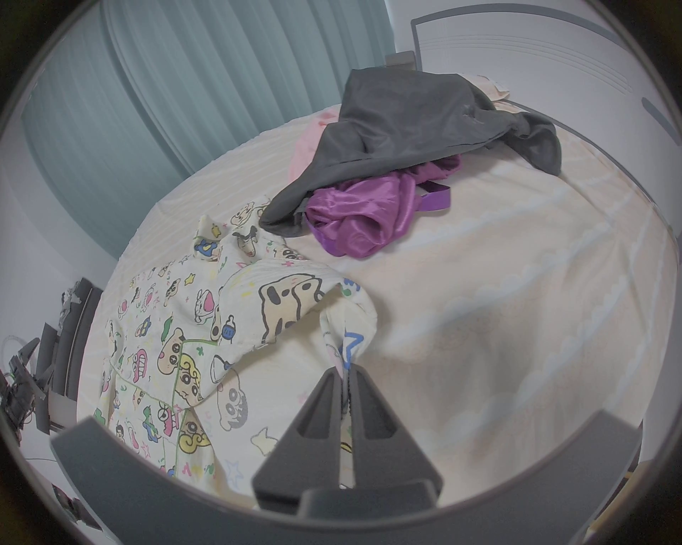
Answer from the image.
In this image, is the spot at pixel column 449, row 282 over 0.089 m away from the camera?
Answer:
Yep.
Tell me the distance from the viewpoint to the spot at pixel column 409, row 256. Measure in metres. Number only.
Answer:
0.157
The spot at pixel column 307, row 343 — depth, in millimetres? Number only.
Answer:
123
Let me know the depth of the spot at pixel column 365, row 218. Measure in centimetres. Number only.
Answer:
14.4
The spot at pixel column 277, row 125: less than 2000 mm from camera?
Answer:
Yep.
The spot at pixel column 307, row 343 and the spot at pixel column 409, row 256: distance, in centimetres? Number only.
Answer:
11.1
